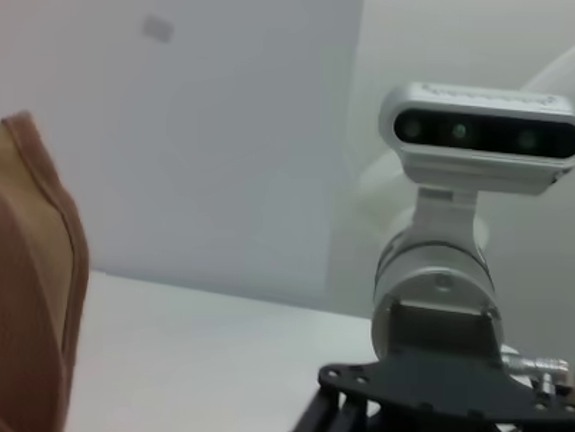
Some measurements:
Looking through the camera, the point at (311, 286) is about 933 mm away.
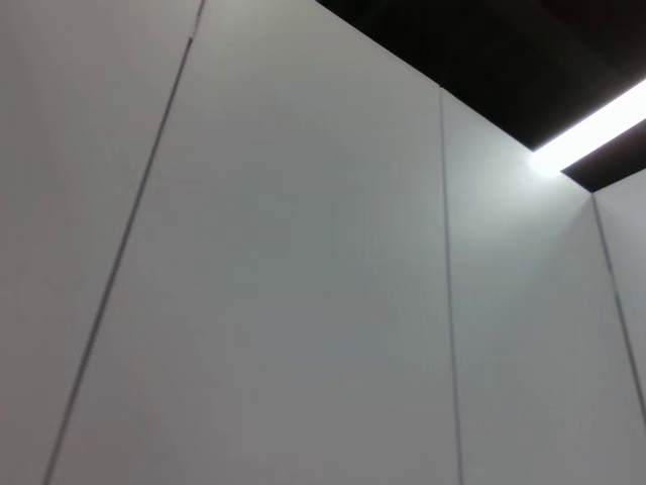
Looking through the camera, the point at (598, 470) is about 739 mm away.
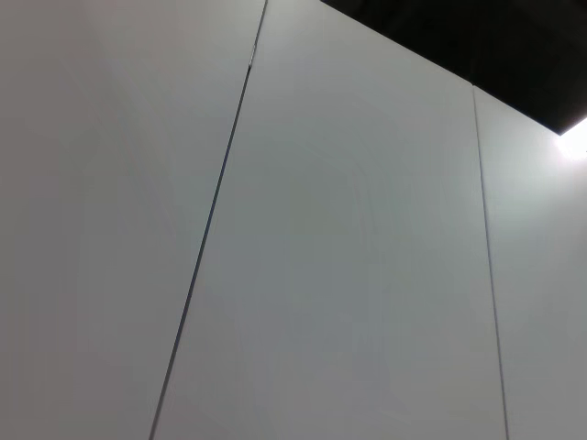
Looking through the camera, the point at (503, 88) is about 2509 mm away.
